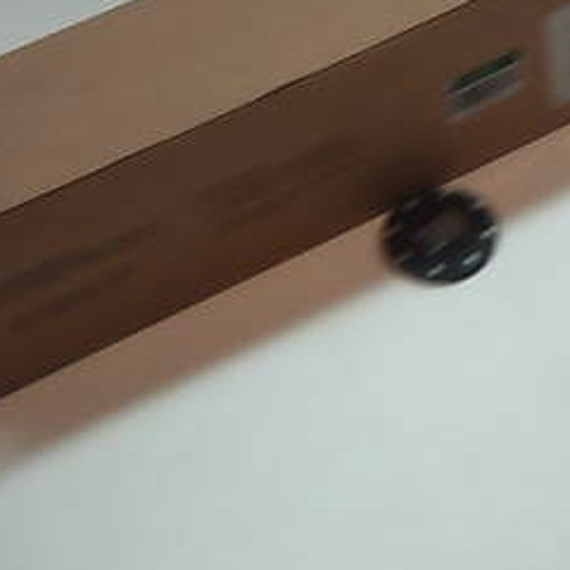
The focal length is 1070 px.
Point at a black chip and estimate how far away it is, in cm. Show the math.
Location: (440, 231)
Edges: (385, 235), (495, 235)
Apparent size = 495 - 385 = 110 px
Physical size ≈ 3.6 cm
Distance = focal length · physical size / apparent size = 1070 · 3.6 / 110 = 35.0 cm
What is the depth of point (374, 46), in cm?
31.3
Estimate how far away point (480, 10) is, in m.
0.323
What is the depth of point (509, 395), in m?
0.320
